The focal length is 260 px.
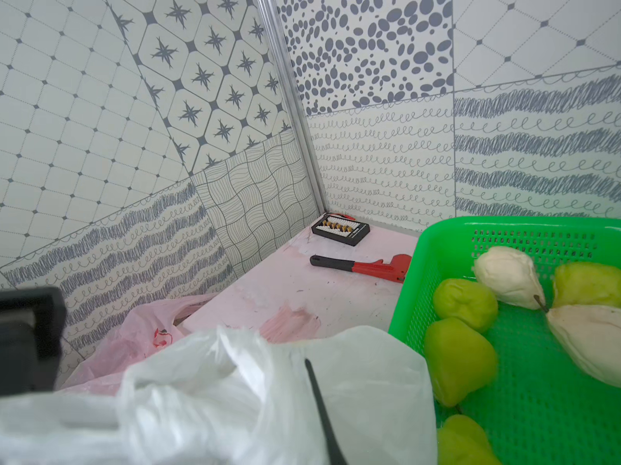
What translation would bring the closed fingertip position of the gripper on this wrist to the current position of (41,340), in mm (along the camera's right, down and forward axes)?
(-103, -8, 2)

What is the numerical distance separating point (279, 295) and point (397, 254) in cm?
26.0

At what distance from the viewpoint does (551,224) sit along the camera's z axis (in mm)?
378

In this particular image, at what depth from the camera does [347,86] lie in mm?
567

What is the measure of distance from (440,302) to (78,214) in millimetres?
628

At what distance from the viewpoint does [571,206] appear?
40.2 cm

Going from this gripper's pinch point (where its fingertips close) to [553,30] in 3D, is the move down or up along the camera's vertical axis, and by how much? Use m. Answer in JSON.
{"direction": "up", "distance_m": 0.274}

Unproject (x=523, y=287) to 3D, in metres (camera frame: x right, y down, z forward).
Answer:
(0.274, 0.066, 0.360)

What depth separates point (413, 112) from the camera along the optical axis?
0.496 metres

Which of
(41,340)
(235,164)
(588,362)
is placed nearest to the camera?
(41,340)

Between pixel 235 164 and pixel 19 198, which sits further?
pixel 235 164

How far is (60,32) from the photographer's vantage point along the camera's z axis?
0.390 metres

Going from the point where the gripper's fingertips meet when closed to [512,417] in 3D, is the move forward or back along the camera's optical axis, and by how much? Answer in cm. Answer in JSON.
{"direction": "forward", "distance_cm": 20.0}

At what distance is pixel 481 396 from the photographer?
0.317 meters

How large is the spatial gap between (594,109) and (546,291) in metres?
0.222

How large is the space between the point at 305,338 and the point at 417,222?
357 millimetres

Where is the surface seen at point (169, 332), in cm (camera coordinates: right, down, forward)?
(-29.0, 19.0, 51.4)

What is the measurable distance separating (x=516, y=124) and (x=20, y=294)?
0.537m

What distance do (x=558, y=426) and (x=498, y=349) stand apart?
83 millimetres

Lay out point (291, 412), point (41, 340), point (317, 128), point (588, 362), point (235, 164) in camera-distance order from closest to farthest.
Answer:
point (291, 412) < point (41, 340) < point (588, 362) < point (235, 164) < point (317, 128)

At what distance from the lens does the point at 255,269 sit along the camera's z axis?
2.145 feet

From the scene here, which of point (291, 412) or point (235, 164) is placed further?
point (235, 164)

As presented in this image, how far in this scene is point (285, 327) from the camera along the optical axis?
47.6 centimetres

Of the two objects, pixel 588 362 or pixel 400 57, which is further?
pixel 400 57

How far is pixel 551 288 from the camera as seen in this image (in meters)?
0.390

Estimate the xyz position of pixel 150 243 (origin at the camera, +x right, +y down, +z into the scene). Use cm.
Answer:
(-35.1, 2.2, 54.5)

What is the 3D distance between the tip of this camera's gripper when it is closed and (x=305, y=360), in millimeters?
9
